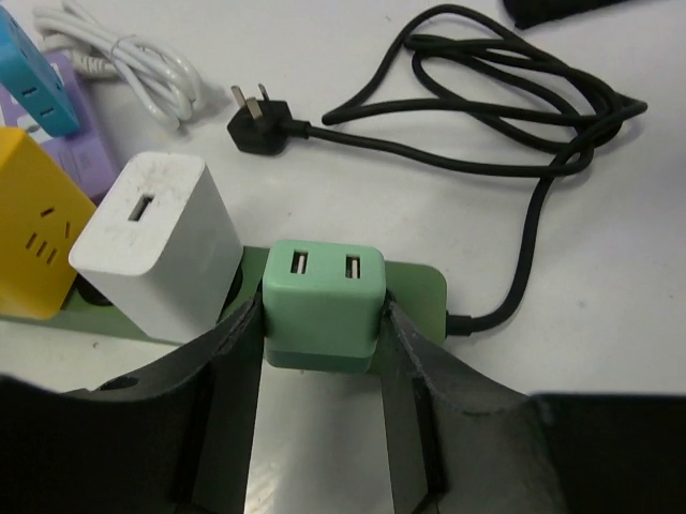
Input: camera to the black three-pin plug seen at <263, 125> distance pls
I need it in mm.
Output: ~261mm
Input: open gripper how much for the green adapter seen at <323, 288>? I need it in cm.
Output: ~3.8cm
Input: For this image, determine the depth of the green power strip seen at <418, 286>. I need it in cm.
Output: ~18.8cm
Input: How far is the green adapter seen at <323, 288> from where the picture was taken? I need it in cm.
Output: ~13.0cm
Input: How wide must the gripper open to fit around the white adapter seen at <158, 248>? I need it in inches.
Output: ~2.4in
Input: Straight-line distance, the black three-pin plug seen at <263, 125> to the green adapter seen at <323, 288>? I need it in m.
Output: ~0.166m
